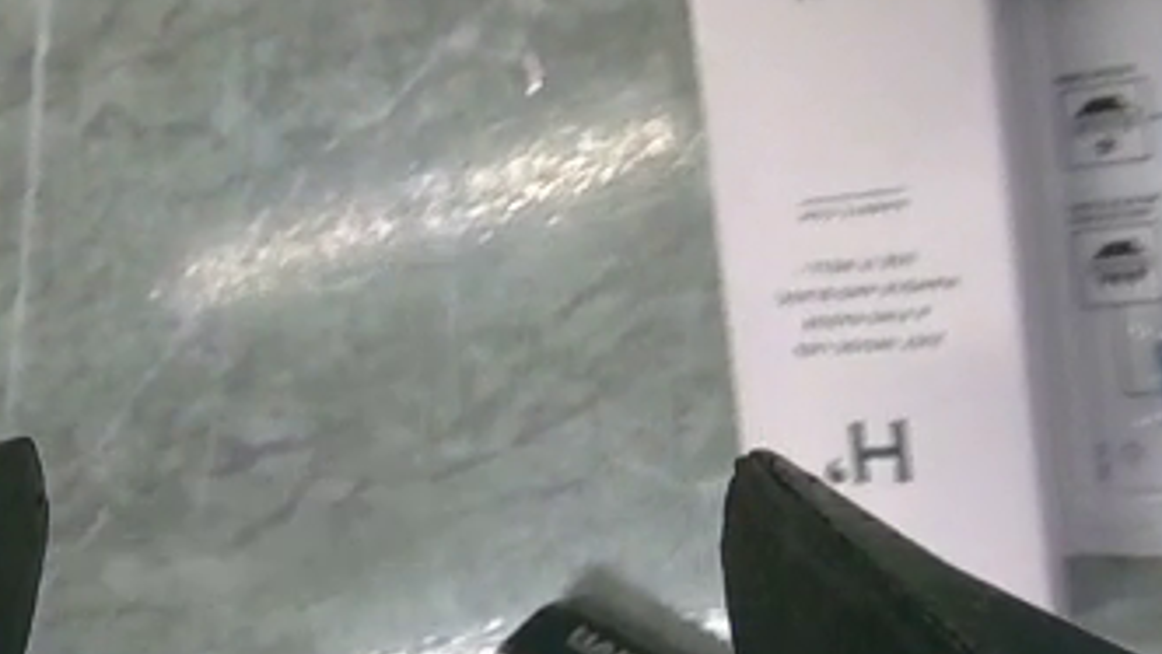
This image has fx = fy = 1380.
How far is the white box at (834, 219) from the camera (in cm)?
25.8
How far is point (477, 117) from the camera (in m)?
0.34
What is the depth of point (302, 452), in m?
0.37
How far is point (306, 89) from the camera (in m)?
0.36
